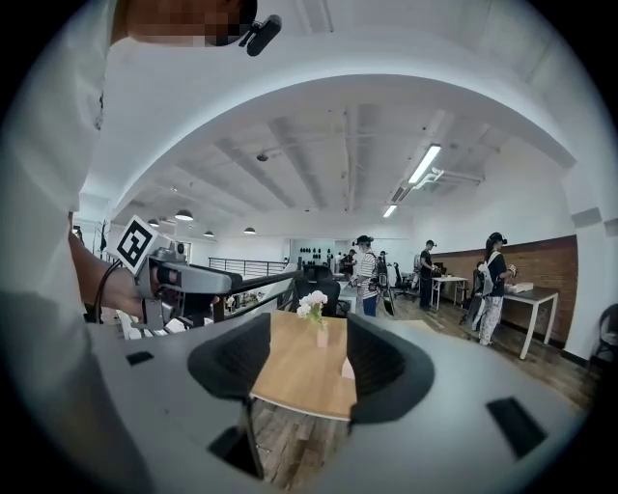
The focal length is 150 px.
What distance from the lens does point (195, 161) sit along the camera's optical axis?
3187 mm

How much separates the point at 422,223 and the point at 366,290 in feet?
15.160

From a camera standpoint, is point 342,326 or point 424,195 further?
point 424,195

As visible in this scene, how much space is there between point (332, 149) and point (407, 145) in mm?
1576

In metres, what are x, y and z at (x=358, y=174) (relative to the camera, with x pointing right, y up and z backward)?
(1.393, 1.931, -3.654)

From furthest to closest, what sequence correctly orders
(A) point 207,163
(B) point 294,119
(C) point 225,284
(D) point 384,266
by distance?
(A) point 207,163
(B) point 294,119
(D) point 384,266
(C) point 225,284

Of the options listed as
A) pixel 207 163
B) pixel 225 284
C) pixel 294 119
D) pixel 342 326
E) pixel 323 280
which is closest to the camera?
pixel 225 284

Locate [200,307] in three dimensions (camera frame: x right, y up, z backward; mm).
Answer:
(-185, -109, -204)

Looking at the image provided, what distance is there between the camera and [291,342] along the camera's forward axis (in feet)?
2.293

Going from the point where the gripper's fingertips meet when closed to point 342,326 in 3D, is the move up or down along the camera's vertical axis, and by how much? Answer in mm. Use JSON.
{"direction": "down", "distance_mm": 512}

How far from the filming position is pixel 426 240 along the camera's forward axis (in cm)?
436.4

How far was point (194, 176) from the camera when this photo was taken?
3483 mm

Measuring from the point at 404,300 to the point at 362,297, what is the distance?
119.54 inches

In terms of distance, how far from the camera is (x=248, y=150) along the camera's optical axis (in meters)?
3.075

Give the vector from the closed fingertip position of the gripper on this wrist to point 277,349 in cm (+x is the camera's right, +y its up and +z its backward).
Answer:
(-14.3, -46.9, -51.0)

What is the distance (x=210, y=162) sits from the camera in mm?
3319

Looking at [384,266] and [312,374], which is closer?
[312,374]

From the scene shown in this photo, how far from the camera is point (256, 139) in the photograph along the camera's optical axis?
8.964 ft

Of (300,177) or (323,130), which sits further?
(300,177)

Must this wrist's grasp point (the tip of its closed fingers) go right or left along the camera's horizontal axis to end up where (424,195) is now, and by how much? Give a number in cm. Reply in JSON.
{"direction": "right", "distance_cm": 361.0}

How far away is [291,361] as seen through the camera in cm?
53.1

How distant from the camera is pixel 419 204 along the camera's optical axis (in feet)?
13.960

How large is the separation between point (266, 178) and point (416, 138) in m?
4.265

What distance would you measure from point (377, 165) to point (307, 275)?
3.294 metres

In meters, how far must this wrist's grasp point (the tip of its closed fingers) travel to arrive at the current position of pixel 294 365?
0.611

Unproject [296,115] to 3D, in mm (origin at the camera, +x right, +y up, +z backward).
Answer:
(-200, 2312, -2092)

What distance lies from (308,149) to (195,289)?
3631 millimetres
